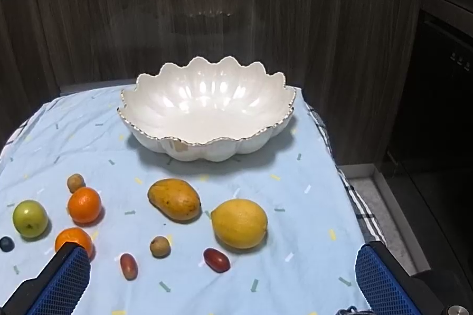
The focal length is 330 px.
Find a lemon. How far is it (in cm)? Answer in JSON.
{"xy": [239, 223], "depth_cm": 33.1}
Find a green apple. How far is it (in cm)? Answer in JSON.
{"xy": [29, 218], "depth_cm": 34.6}
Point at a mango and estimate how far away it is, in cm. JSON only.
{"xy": [174, 200], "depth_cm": 38.1}
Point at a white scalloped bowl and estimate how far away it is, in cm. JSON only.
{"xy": [207, 115], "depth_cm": 58.3}
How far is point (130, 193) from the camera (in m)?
0.43
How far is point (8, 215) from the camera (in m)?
0.39
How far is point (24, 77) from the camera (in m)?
0.80
